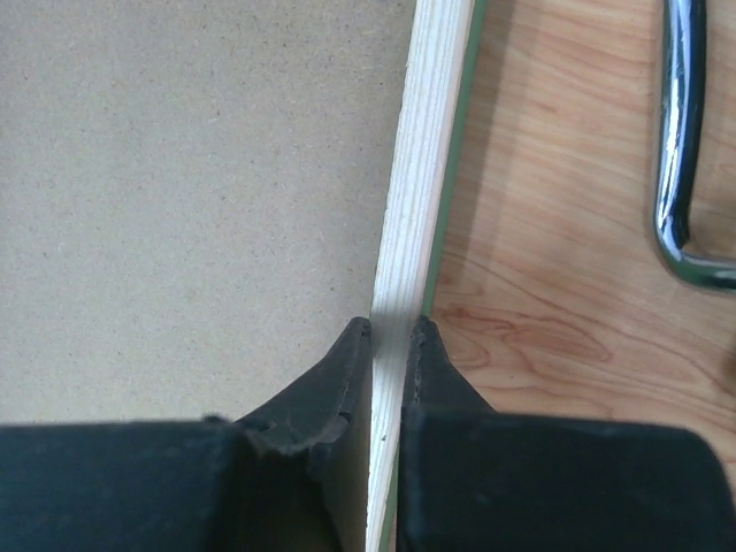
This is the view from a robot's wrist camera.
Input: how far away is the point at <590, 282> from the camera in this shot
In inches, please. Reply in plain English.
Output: From the lens, the point at <590, 282> is about 5.7 in away.
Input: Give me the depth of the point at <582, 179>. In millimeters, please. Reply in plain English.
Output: The z-distance from the camera to the point at <582, 179> is 138 mm.
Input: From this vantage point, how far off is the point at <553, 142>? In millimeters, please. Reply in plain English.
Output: Seen from the camera, the point at <553, 142> lies at a depth of 139 mm.
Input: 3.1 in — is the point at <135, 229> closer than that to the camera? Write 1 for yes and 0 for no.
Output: 0
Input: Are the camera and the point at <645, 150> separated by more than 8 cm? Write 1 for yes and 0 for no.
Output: 1
